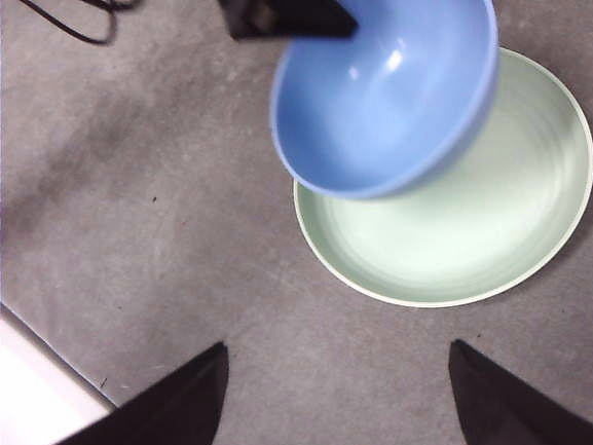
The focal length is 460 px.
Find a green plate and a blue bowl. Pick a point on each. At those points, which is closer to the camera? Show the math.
Green plate: at (462, 225), depth ≈ 32.1 cm
Blue bowl: at (385, 93), depth ≈ 28.3 cm
Depths: 28.3 < 32.1
Closer: blue bowl
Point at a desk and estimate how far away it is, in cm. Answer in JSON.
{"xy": [133, 207], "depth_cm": 41.8}
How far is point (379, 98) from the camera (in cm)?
28.4
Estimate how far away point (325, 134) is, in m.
0.285
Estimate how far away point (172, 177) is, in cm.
41.7
